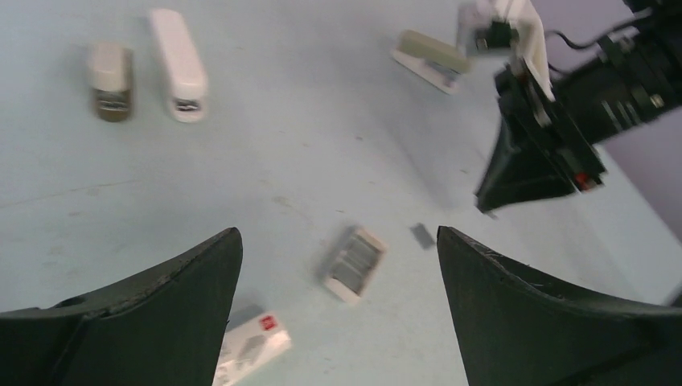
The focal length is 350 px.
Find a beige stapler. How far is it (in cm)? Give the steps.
Pixel: (427, 55)
Edge pixels: (400, 38), (458, 75)
Span in the image = sqrt((458 - 400)^2 + (75 - 38)^2) = 69 px
True span: about 9.5 cm
Distance = focal length * true span / span in the image = 350 * 9.5 / 69 = 48.2 cm
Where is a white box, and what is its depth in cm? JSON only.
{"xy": [256, 342], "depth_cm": 22.2}
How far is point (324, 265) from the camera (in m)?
0.289
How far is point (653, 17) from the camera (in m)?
0.206
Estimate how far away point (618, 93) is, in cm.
21.8
